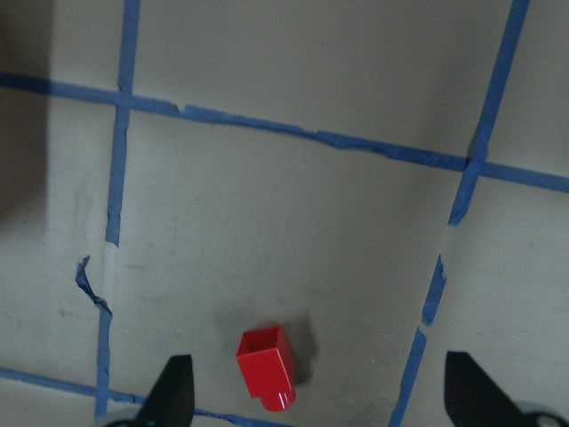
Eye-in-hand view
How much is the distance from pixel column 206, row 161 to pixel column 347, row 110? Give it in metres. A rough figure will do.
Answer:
approx 0.10 m
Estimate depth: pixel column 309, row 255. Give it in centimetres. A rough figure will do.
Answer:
Its depth is about 29 cm.
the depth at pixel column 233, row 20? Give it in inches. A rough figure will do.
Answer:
Roughly 10 in from the viewpoint.
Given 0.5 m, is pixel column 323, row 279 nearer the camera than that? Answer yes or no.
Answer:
yes
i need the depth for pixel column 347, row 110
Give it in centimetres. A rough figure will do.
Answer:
I'd estimate 26 cm.
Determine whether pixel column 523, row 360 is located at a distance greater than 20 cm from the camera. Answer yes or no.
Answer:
yes
